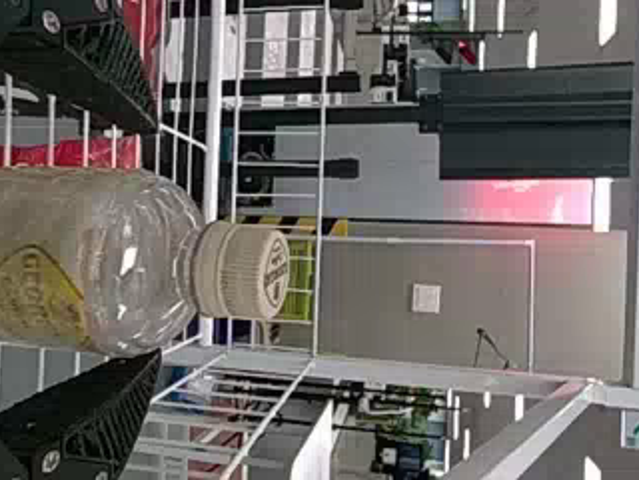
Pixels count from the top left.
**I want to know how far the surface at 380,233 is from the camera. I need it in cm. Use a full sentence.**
The distance from the camera to the surface at 380,233 is 204.8 cm.

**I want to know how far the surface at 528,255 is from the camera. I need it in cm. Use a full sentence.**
The distance from the camera to the surface at 528,255 is 186.0 cm.

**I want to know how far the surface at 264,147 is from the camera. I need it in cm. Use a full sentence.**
The distance from the camera to the surface at 264,147 is 216.7 cm.

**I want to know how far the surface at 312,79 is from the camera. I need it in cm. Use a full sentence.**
The distance from the camera to the surface at 312,79 is 157.9 cm.

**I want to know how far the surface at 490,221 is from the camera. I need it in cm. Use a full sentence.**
The distance from the camera to the surface at 490,221 is 194.7 cm.

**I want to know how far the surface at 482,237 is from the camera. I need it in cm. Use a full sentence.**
The distance from the camera to the surface at 482,237 is 194.6 cm.

